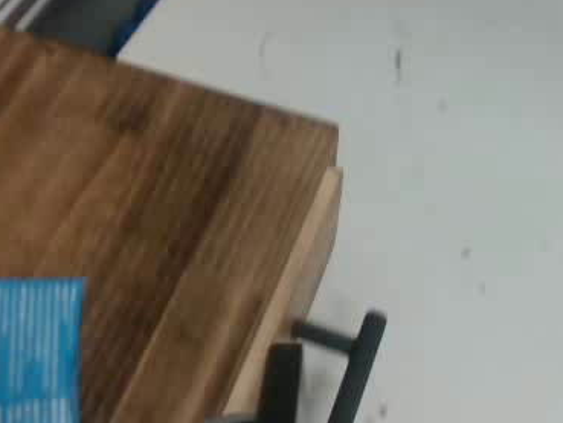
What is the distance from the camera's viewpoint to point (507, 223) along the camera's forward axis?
0.702 meters

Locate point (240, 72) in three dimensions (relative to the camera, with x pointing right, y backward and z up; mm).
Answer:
(-35, -782, 117)

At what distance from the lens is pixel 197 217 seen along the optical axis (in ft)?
1.830

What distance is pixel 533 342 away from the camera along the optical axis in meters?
0.650

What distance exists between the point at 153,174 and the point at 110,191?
0.027 meters

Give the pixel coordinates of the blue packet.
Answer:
(17,410)

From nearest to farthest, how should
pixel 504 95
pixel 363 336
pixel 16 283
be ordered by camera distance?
1. pixel 16 283
2. pixel 363 336
3. pixel 504 95

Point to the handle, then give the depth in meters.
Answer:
(351, 377), 0.562 meters

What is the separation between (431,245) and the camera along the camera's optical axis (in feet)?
2.269

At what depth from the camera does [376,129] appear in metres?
0.750

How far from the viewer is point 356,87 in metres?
0.774

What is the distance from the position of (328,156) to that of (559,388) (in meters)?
0.230

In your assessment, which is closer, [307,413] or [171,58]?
[307,413]

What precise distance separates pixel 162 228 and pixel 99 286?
0.050m

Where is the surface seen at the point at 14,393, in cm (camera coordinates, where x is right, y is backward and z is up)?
(-12.5, -45.0, -8.6)

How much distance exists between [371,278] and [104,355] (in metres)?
0.235

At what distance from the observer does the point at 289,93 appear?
768 mm

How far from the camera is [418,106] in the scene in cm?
76.3

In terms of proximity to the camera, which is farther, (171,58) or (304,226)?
(171,58)
